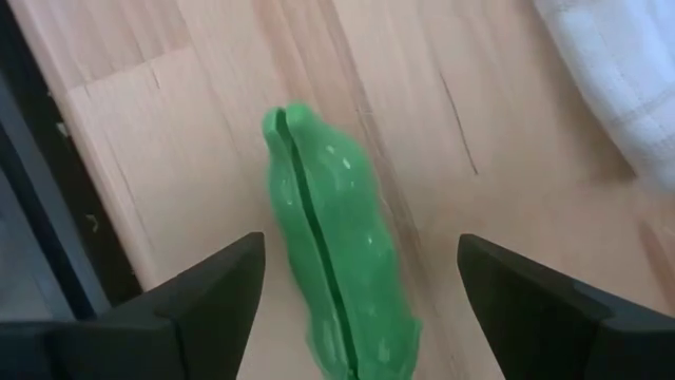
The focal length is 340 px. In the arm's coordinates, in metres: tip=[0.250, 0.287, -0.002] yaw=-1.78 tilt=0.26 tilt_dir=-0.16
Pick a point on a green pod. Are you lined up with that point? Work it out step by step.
Green pod: at (332, 276)
Where the gripper would land: (369, 245)
Offset right in the image ~ -0.011 m
Offset up in the image ~ -0.001 m
Image right, in the arm's axes = (cos(yaw), sin(yaw)) = (cos(-1.78), sin(-1.78)) = (-0.208, -0.978)
Image up, in the arm's axes = (-sin(yaw), cos(yaw)) = (0.978, -0.208)
Move = offset right * image right + offset up * image up = -0.011 * (-0.208, -0.978) + (-0.001) * (0.978, -0.208) = (0.001, 0.011) m
Goal = tip + move = (0.250, 0.287) + (0.001, 0.011) = (0.251, 0.298) m
Distance to move = sqrt(0.001**2 + 0.011**2) = 0.011 m
Lined up (within 0.02 m)? 0.011 < 0.02, so yes
